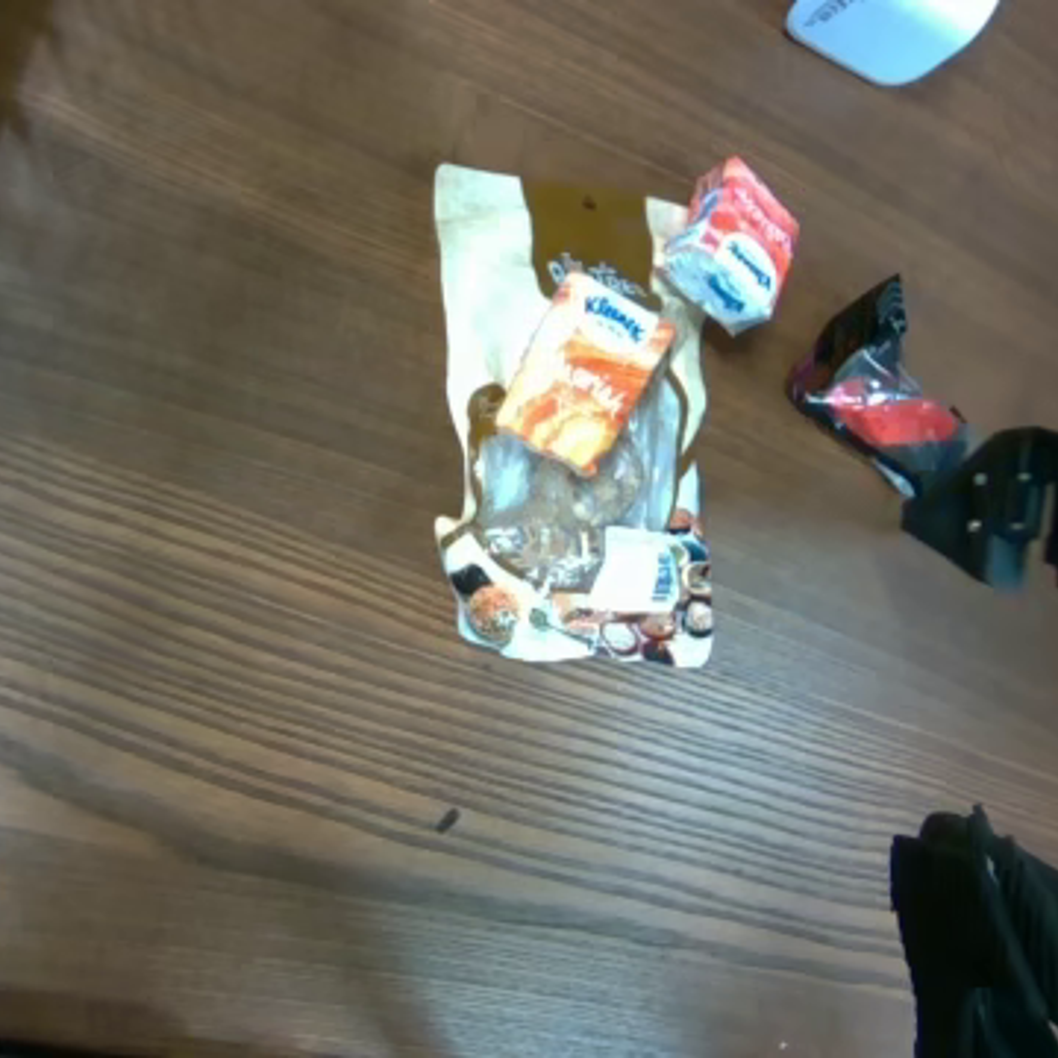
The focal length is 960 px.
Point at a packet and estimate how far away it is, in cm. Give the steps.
Pixel: (577, 556)
Edge pixels: (574, 189), (574, 656)
Apparent size = 656 - 189 = 467 px
Real size ≈ 22.2 cm
Distance from the camera = focal length × real size / apparent size = 960 × 22.2 / 467 = 45.6 cm
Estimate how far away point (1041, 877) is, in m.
0.08
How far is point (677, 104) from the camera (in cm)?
48.0
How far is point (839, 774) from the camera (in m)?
0.52
